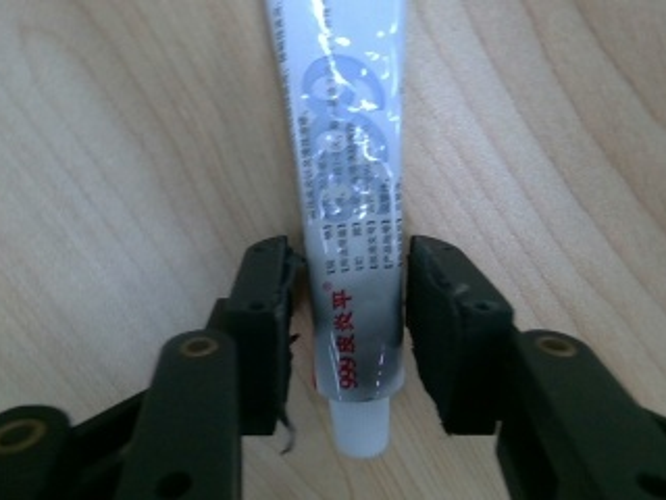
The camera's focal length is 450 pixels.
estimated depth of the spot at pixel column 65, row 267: 10.4 cm
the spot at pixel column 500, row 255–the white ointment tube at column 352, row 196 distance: 5.0 cm
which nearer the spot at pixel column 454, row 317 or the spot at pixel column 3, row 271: The spot at pixel column 454, row 317
